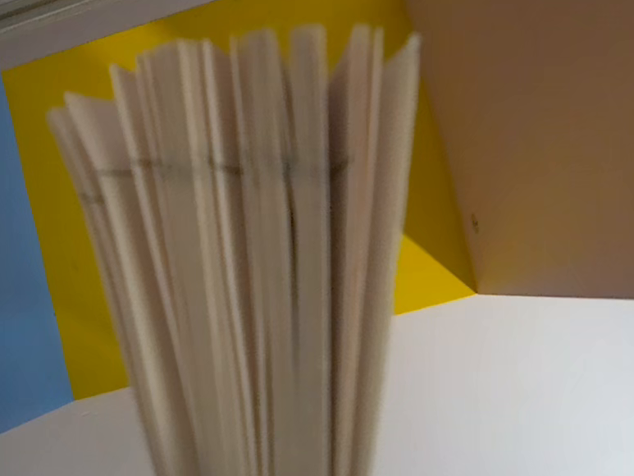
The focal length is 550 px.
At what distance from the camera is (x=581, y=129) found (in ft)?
0.57

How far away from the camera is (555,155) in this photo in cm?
19.3

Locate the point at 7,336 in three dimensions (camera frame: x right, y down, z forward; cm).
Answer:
(-16.0, 4.7, 26.9)

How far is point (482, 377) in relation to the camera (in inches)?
18.49

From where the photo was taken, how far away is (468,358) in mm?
471

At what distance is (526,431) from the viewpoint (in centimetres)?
46.5

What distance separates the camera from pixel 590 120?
16.7 cm

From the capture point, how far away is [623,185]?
15.9 centimetres

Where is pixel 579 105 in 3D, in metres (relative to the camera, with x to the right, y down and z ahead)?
(0.075, -0.035, 0.172)

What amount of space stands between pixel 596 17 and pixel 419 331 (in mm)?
345

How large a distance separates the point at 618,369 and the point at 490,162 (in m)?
0.30

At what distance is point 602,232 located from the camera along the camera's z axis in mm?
175

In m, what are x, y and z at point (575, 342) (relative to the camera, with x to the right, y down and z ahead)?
(0.209, 0.082, 0.471)

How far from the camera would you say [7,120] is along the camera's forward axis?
1.076 ft
